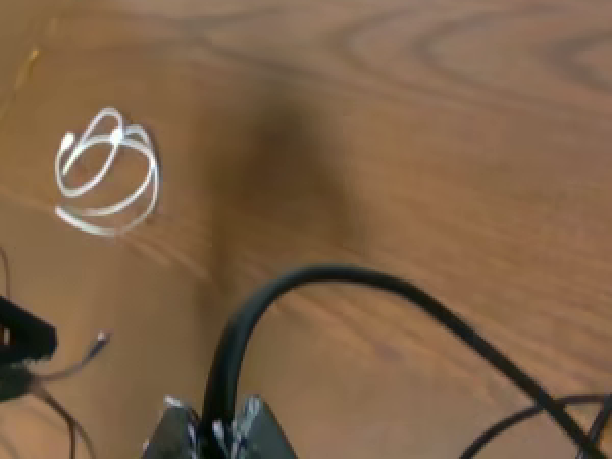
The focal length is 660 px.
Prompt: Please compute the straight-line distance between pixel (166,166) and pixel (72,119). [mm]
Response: That's roughly 206mm.

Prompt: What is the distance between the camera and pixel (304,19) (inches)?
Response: Roughly 25.4in.

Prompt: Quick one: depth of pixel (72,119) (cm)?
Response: Its depth is about 79.6cm.

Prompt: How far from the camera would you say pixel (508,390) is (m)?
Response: 0.428m, roughly.

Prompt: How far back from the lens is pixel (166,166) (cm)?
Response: Looks like 67.1cm.

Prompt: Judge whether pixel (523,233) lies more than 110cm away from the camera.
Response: no

